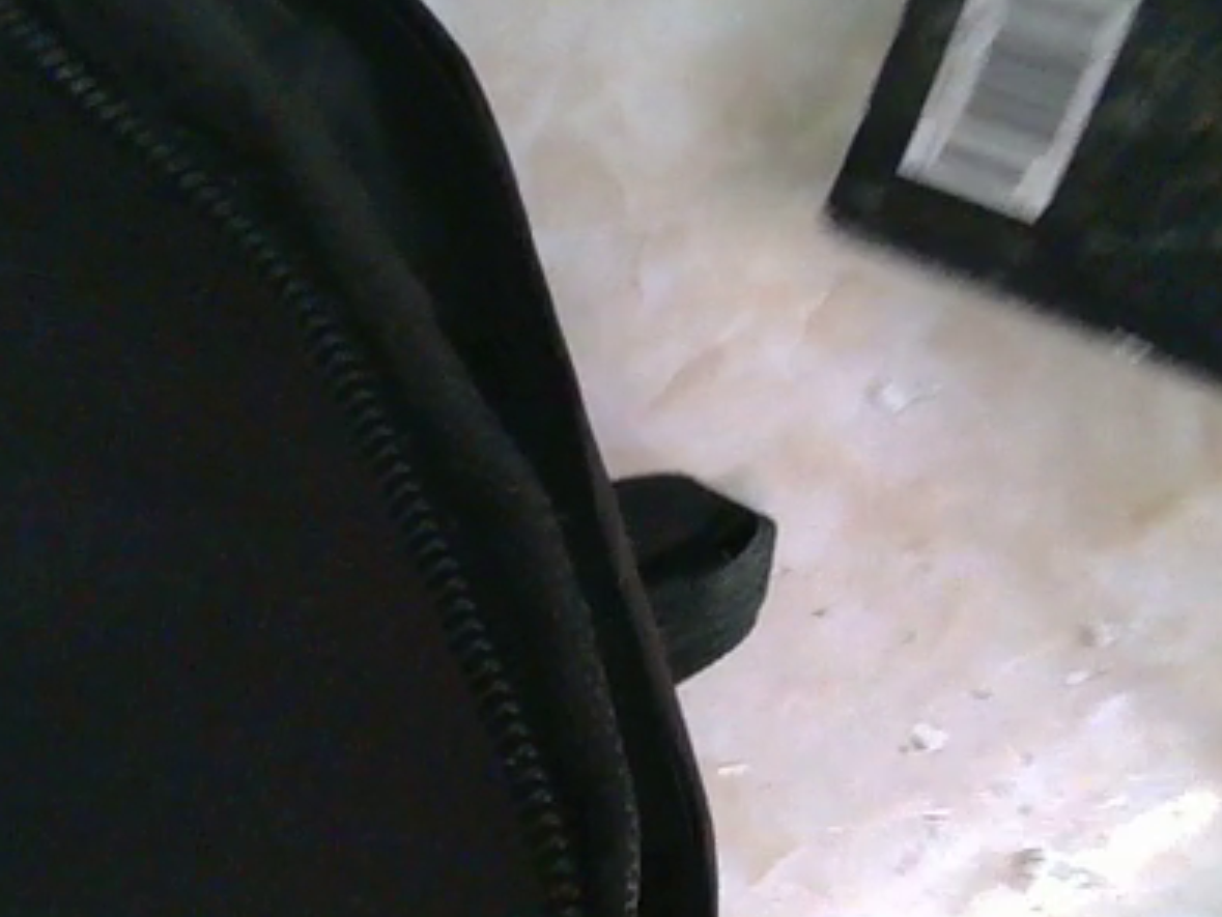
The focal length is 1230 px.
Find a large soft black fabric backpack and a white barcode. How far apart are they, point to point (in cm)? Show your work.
Large soft black fabric backpack: at (135, 654), depth ≈ 20.0 cm
White barcode: at (1046, 23), depth ≈ 20.9 cm
Gap in the image plane ≈ 18.7 cm
Depth gap = 20.9 − 20.0 = 0.9 cm
Straight-line distance = √(gap in the image plane² + depth gap²) = √(18.7² + 0.9²) = 18.7 cm
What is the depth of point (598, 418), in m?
0.274
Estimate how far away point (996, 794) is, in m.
0.278
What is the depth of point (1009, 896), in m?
0.278
